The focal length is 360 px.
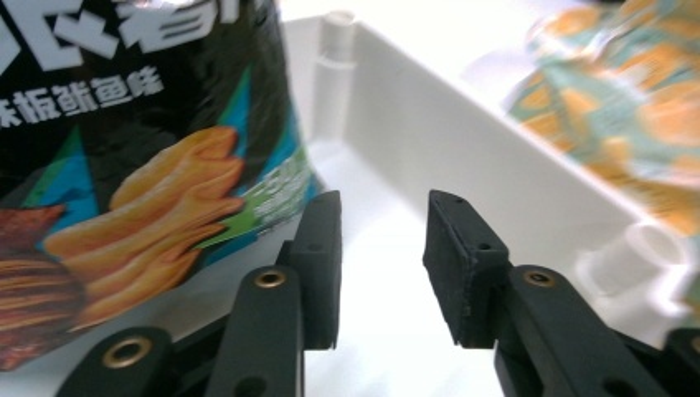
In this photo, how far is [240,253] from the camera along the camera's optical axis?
0.183 meters

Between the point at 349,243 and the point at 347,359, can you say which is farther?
the point at 349,243

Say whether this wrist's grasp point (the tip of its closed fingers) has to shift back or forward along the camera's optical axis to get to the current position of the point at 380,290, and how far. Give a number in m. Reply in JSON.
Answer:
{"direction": "forward", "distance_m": 0.068}

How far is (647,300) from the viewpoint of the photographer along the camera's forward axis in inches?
4.17

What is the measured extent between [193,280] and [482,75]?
29.4 cm

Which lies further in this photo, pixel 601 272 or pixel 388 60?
pixel 388 60

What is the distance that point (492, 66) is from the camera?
1.113 feet

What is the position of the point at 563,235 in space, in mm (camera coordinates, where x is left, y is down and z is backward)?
(-88, 15, -145)

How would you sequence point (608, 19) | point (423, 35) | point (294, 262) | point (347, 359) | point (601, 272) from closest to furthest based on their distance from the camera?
point (294, 262)
point (601, 272)
point (347, 359)
point (608, 19)
point (423, 35)

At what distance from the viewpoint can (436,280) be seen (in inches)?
3.57

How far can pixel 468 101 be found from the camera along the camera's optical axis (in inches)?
6.22

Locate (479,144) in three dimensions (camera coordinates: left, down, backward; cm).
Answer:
(-5.9, -2.4, -16.1)

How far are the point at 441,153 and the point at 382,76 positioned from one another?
2.09 inches

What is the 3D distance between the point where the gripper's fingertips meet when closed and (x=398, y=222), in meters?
0.098

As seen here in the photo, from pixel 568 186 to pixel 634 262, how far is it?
34mm

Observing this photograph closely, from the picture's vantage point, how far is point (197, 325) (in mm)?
159

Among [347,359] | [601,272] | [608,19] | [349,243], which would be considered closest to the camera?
[601,272]

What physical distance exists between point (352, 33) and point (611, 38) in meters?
0.215

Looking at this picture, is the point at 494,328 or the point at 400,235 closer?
the point at 494,328

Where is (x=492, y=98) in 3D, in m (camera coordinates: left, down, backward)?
(-0.122, -0.084, -0.302)

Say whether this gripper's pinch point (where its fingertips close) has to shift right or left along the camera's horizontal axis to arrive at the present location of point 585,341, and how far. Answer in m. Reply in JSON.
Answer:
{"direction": "right", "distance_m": 0.025}

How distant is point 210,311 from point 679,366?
160 mm

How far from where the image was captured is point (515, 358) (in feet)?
0.227

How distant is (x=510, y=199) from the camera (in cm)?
15.9

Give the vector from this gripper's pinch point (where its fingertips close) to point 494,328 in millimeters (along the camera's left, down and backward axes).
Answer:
(-20, 21, 37)

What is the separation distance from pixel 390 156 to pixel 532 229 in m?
0.088

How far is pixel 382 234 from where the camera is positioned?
0.202m
